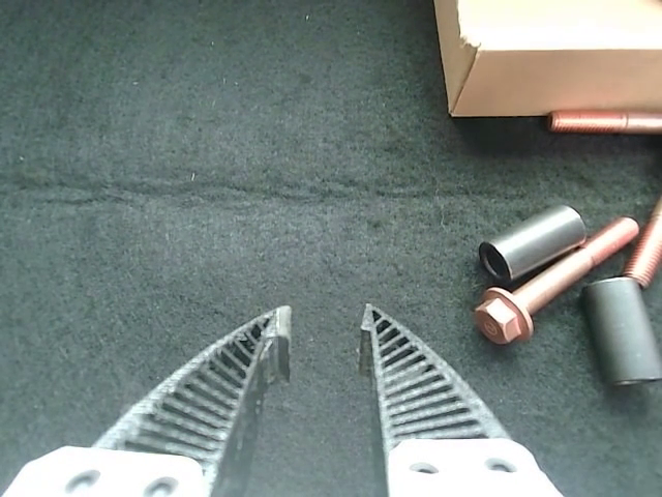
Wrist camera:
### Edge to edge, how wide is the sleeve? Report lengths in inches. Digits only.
0.6

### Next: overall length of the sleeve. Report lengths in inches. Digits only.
1.4

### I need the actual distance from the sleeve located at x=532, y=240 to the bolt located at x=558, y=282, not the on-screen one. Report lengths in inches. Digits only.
0.6

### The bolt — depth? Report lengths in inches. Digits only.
6.1

